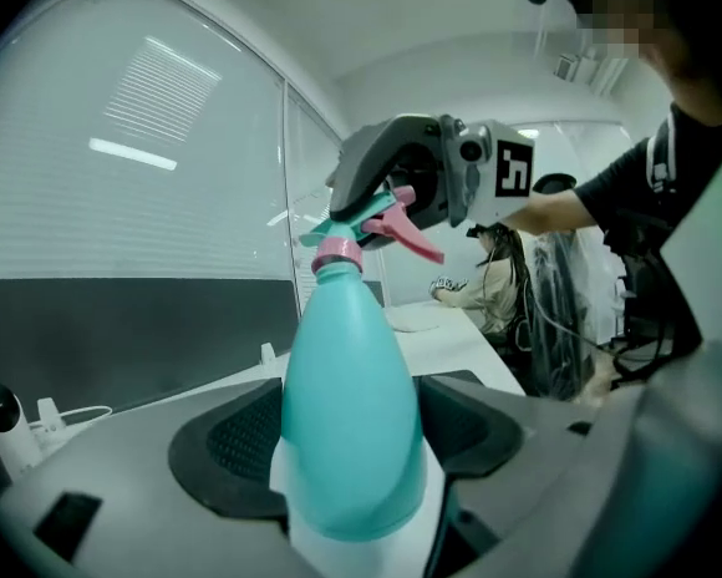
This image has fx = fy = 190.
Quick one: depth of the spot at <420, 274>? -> 1759mm
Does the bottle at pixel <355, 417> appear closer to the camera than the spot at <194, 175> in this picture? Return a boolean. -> true
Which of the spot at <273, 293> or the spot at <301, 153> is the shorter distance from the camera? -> the spot at <273, 293>
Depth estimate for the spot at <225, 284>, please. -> 430mm
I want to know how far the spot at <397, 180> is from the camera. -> 166mm
